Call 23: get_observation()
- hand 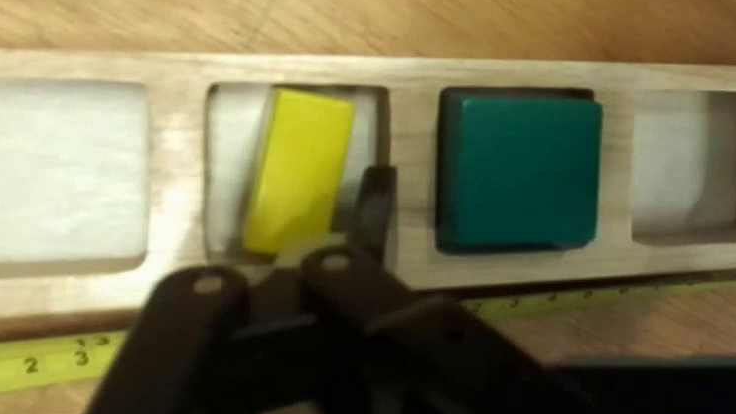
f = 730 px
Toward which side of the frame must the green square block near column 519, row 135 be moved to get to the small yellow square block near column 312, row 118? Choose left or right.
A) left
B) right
A

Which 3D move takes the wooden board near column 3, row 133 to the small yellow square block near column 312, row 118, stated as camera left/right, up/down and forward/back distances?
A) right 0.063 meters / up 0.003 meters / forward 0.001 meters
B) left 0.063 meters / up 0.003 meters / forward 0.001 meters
A

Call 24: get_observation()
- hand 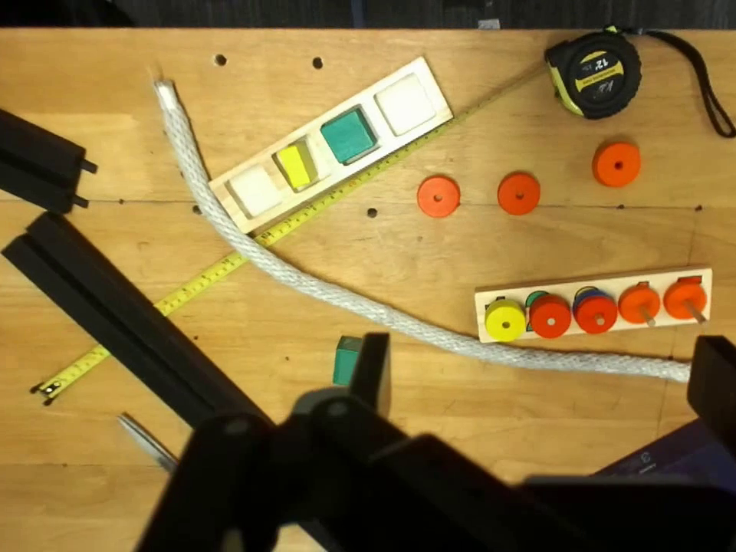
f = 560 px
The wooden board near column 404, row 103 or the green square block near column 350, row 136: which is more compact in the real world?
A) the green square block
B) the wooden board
A

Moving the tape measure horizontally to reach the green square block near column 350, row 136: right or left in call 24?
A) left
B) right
A

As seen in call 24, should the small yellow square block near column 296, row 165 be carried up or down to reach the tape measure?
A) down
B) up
B

